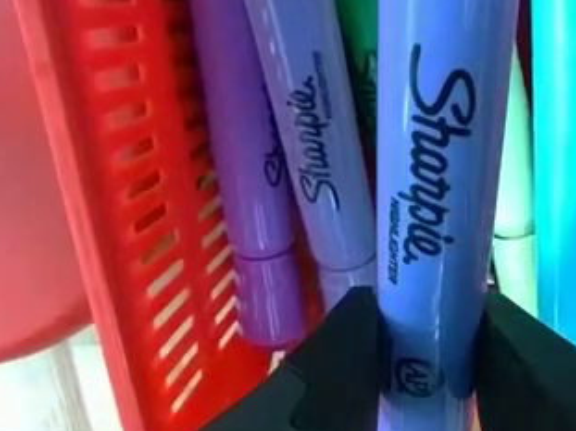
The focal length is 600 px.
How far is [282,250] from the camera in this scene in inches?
5.68

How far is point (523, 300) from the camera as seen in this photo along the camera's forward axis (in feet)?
0.448

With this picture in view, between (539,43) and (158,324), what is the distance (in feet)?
0.319

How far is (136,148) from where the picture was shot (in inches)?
4.74

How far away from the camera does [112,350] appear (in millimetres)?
117

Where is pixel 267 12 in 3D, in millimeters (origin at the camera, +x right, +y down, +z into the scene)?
(-4, -40, 120)

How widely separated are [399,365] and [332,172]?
52 mm

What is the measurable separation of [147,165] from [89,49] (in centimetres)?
2.5

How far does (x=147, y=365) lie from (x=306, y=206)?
0.046 meters

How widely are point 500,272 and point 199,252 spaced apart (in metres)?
0.071

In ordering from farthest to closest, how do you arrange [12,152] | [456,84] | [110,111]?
[12,152] → [110,111] → [456,84]

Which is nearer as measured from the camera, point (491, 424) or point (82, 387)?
point (491, 424)

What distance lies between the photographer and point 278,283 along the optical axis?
0.483 feet

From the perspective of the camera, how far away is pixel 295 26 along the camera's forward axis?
120 mm

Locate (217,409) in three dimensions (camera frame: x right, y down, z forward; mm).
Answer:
(-16, 45, 143)

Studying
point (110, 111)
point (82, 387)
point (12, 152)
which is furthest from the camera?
point (82, 387)

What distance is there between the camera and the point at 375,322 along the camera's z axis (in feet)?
0.288

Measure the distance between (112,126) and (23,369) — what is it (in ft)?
0.375

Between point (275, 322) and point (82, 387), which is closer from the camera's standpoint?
point (275, 322)

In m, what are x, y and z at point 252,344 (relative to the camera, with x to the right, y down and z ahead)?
(-0.008, 0.033, 0.155)

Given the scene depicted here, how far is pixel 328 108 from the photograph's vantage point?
12.4 cm

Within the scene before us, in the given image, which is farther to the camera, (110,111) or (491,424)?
(110,111)

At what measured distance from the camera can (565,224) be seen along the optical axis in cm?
11.9
